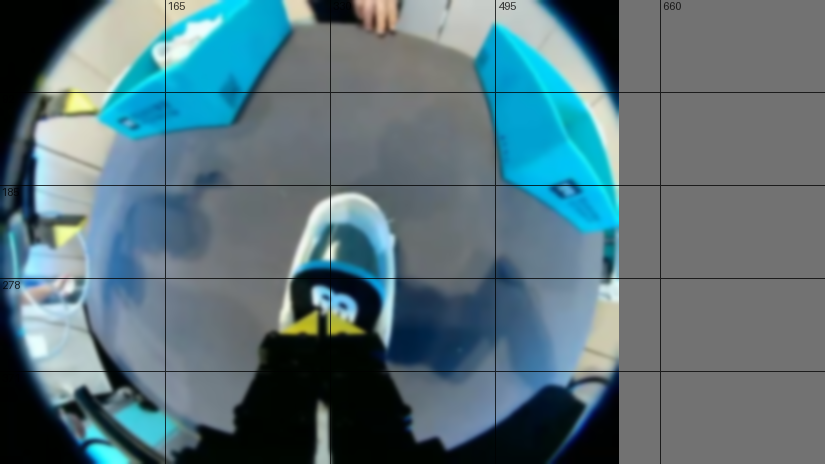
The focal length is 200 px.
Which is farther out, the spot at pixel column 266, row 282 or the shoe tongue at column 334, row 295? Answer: The spot at pixel column 266, row 282
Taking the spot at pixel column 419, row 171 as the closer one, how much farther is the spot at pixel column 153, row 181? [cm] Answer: About 5.0 cm
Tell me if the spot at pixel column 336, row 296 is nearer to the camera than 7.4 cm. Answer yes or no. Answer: No
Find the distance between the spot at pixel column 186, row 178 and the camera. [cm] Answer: About 25.4 cm
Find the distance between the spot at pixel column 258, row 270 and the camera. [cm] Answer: About 22.8 cm
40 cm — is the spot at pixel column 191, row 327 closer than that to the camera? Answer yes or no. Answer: Yes
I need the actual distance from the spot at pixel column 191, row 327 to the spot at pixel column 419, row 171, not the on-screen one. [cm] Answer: About 37.4 cm
